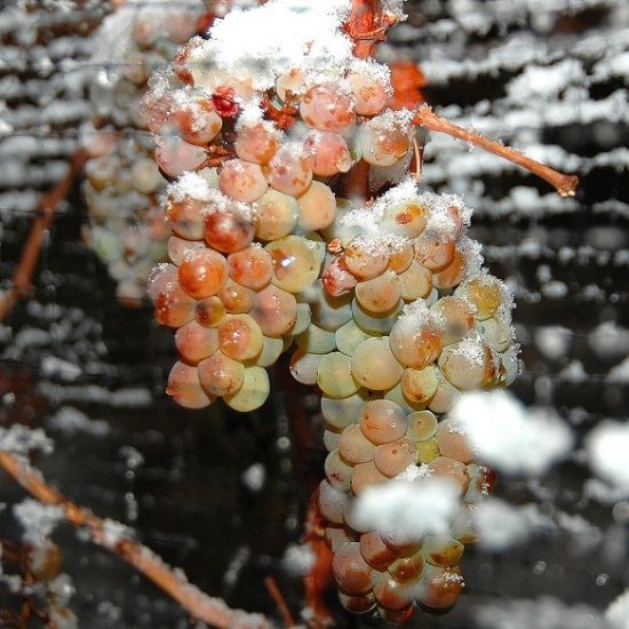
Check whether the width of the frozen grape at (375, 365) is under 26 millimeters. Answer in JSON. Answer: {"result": true}
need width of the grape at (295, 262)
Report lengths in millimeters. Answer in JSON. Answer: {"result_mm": 15}
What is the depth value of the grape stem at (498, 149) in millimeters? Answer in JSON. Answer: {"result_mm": 317}
